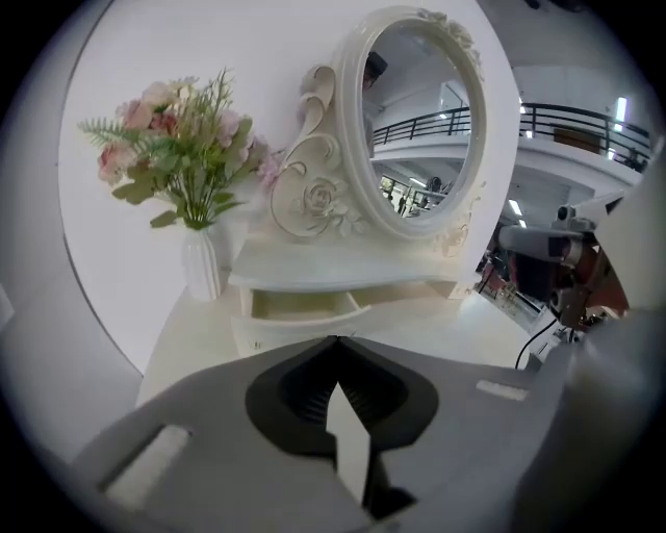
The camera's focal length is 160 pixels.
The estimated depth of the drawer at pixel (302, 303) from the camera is 10.8 in.
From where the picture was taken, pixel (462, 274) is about 17.1 in away.
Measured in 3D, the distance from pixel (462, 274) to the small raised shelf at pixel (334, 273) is 18.3 in.
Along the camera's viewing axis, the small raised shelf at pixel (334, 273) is 9.5 in out.
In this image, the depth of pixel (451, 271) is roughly 16.6 in.
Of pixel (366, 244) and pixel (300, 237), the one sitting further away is pixel (366, 244).
